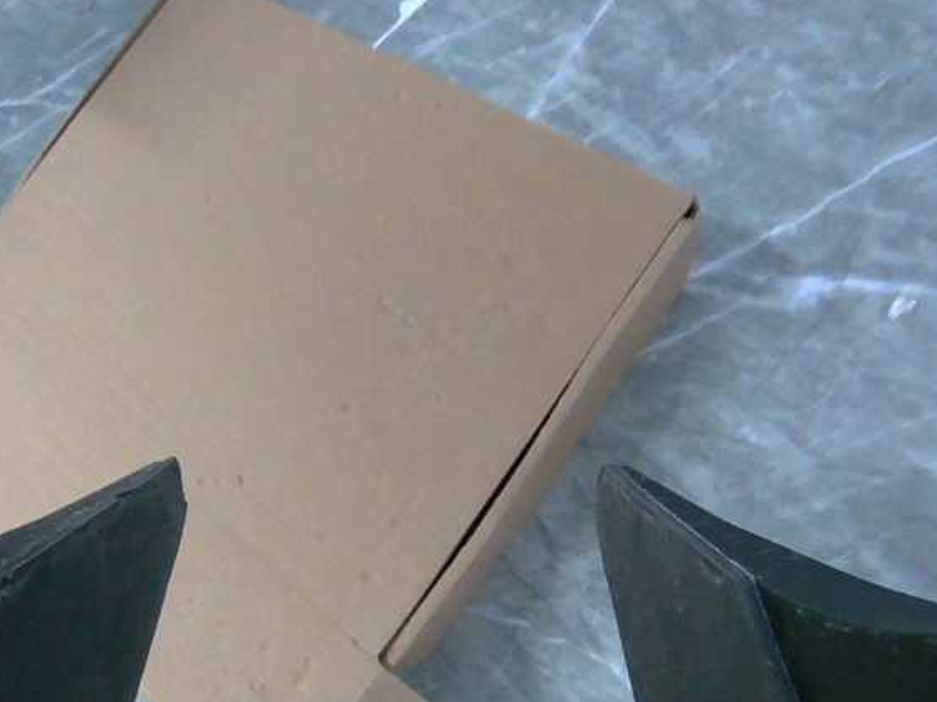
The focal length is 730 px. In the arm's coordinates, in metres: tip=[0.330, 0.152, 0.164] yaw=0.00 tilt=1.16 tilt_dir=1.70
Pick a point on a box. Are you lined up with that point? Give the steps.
Box: pixel (318, 284)
Where the gripper would land, going straight down: (480, 523)
Offset right in the picture ≈ -0.058 m
Offset up in the picture ≈ 0.087 m
Picture right, in the arm's axes = (cos(yaw), sin(yaw)) = (cos(0.00), sin(0.00)) = (1.000, 0.000)
Picture up, in the arm's axes = (-sin(yaw), cos(yaw)) = (0.000, 1.000)
Move = offset right · picture right + offset up · picture up = -0.058 · (1.000, 0.000) + 0.087 · (0.000, 1.000) = (-0.058, 0.087) m
New position = tip + move = (0.330, 0.152) + (-0.058, 0.087) = (0.272, 0.239) m
Length of the move = √((-0.058)² + 0.087²) = 0.105 m
Lined up (within 0.02 m)? 0.105 ≥ 0.02, so no
